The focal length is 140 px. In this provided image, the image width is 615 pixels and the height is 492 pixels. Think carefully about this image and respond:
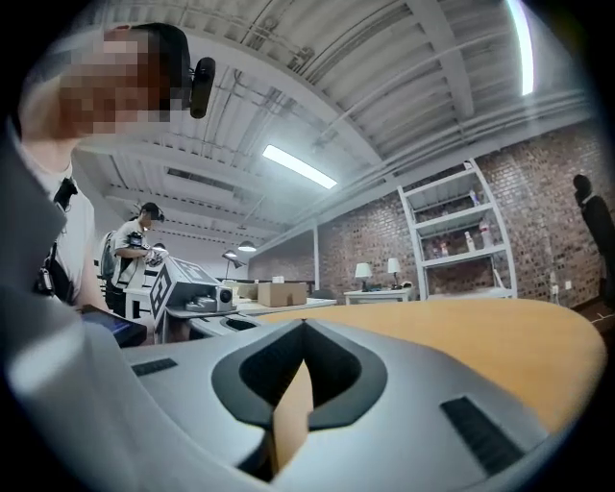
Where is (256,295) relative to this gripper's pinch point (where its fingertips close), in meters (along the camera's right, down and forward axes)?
(-0.336, 0.302, 0.836)

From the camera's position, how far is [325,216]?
10.792ft

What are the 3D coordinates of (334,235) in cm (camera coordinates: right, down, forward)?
(61.6, -17.7, 300.1)

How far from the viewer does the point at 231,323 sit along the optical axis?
139 mm

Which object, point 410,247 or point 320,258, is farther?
point 320,258

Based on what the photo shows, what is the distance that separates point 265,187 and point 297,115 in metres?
1.409

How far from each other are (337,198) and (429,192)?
159.6 cm

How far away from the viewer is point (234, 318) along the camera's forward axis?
0.148 meters

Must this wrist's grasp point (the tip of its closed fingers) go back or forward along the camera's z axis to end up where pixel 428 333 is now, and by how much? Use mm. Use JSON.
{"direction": "forward", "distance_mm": 141}

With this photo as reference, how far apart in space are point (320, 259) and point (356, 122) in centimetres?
263.2

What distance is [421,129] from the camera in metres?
1.462

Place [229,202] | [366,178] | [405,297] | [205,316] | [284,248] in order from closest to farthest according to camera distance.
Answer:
1. [205,316]
2. [405,297]
3. [366,178]
4. [229,202]
5. [284,248]

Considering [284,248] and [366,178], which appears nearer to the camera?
[366,178]

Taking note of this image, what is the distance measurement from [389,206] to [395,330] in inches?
91.43

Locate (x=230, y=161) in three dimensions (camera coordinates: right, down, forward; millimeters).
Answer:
(-1292, -1414, 2118)

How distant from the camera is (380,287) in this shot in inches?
63.01

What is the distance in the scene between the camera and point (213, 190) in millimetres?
2374

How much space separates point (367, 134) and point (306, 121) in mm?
920

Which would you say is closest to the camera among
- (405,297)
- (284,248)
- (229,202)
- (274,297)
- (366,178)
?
(274,297)

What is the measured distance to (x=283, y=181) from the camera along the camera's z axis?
8.948 feet

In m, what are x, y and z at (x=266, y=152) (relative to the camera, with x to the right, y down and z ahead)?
(-0.442, -1.047, 1.452)

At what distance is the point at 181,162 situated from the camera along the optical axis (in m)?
1.632

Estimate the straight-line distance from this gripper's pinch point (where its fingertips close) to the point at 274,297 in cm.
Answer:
67.0

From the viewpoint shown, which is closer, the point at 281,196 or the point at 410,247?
the point at 410,247

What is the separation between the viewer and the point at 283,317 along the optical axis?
559mm

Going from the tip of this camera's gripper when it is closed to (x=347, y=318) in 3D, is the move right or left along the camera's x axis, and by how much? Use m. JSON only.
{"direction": "right", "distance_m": 0.165}

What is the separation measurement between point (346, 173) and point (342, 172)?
3.13 inches
